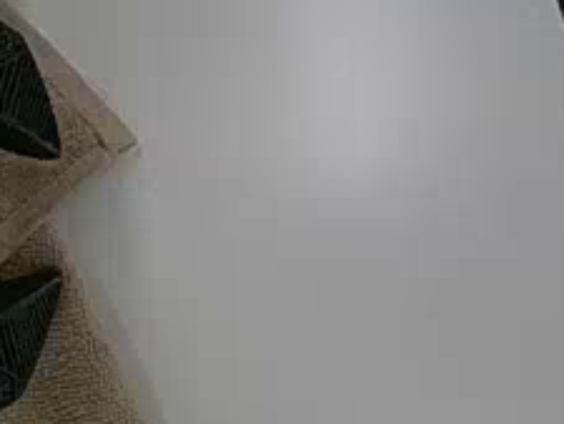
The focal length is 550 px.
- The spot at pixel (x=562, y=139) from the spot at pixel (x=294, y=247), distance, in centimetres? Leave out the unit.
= 18.7
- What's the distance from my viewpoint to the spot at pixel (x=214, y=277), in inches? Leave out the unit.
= 8.8
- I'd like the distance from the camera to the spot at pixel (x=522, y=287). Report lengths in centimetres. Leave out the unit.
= 28.9
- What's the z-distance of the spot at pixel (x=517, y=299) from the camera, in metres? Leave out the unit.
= 0.285
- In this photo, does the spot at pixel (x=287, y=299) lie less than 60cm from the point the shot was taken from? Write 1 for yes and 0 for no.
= 1
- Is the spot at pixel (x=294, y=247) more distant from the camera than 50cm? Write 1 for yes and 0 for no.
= 0
